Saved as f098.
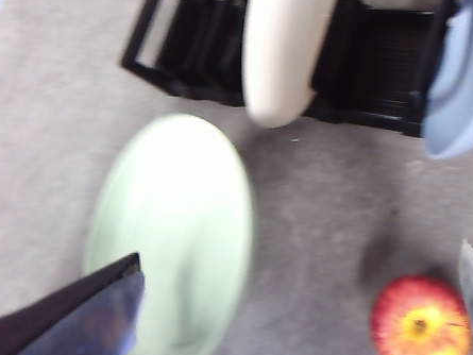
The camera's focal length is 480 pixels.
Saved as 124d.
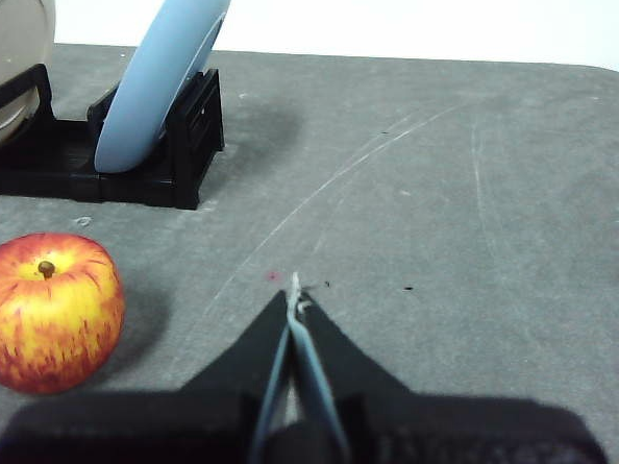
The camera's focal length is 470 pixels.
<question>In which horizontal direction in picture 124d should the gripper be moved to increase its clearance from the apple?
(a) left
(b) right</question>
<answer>(b) right</answer>
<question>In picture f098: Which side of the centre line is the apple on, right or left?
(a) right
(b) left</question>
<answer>(a) right</answer>
